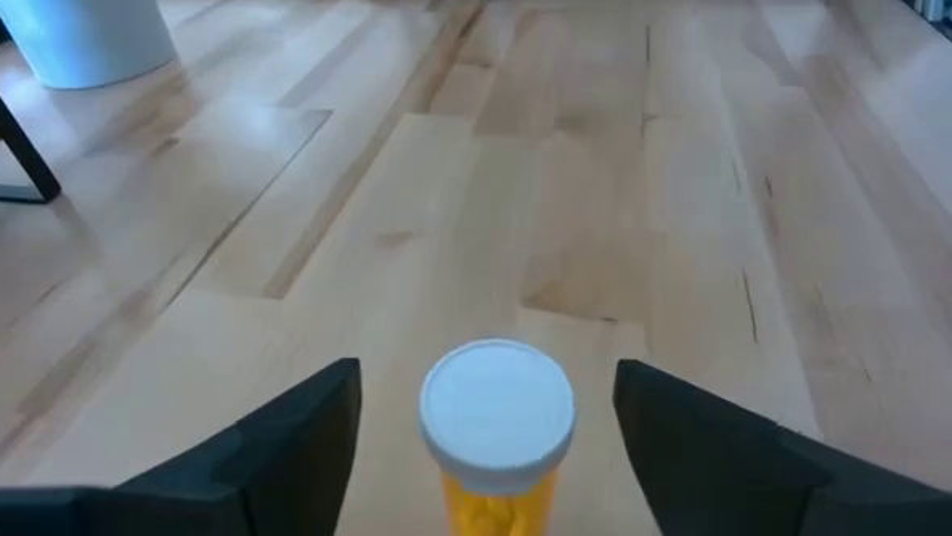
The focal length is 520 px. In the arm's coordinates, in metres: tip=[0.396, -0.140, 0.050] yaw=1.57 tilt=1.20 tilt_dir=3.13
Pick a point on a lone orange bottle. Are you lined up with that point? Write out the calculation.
Lone orange bottle: at (496, 451)
Going straight down, the gripper lands at: (480, 487)
Gap right in the picture ≈ -0.002 m
Gap up in the picture ≈ -0.026 m, ignoring height (the point only appears above the landing spot because of the viewpoint)
Picture right, in the arm's axes = (cos(yaw), sin(yaw)) = (cos(1.57), sin(1.57)) = (0.001, 1.000)
Picture up, in the arm's axes = (-sin(yaw), cos(yaw)) = (-1.000, 0.001)
Move = gap right × picture right + gap up × picture up = -0.002 × (0.001, 1.000) + (-0.026) × (-1.000, 0.001) = (0.026, -0.002) m
Target = tip + move = (0.396, -0.140) + (0.026, -0.002) = (0.422, -0.142) m
Distance to move = √(0.026² + (-0.002)²) = 0.026 m
Lined up (within 0.02 m)? 0.026 ≥ 0.02, so no
